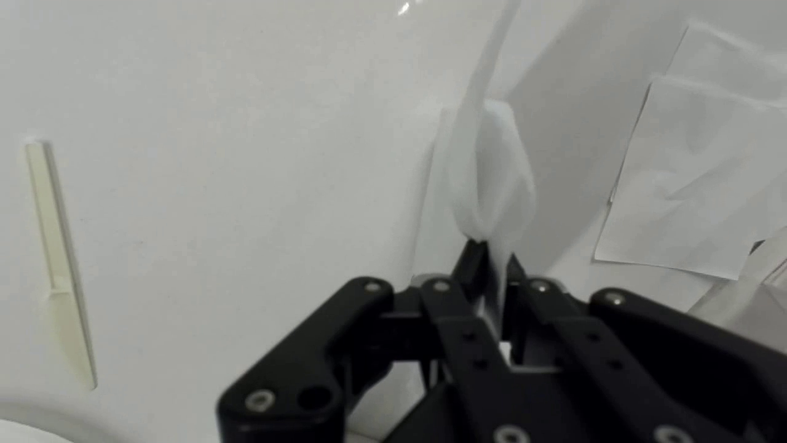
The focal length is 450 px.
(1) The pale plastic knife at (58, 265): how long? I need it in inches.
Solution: 5.7
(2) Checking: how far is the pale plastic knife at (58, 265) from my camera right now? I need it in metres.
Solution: 0.248
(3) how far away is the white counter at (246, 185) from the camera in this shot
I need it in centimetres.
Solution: 25.5
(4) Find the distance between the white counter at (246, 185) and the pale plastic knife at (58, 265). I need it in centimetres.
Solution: 11.0
